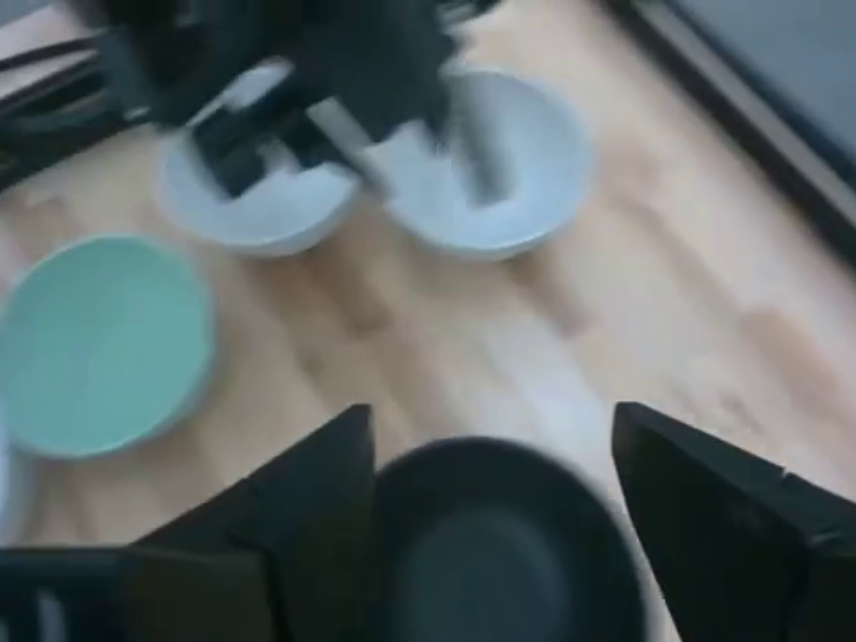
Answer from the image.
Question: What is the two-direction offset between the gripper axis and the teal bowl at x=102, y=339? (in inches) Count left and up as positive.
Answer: [10.2, -4.1]

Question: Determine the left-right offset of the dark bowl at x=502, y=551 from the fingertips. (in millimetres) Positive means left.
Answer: -24

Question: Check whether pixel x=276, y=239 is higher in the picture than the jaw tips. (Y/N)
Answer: Y

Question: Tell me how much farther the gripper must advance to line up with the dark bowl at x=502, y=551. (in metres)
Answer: 0.159

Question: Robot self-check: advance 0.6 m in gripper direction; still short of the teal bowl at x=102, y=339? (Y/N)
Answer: N

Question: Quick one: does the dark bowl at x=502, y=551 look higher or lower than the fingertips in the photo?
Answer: lower

